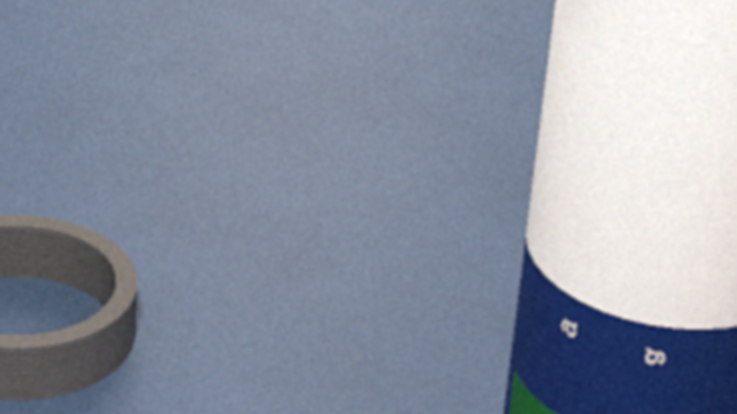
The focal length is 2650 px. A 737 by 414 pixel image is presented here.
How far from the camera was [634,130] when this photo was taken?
752mm

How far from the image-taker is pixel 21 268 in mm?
1054

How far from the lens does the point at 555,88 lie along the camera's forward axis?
0.78 meters

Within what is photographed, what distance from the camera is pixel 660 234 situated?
2.510 feet

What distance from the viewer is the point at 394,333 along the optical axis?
1.04 metres

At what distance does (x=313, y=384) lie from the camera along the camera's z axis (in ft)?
3.31
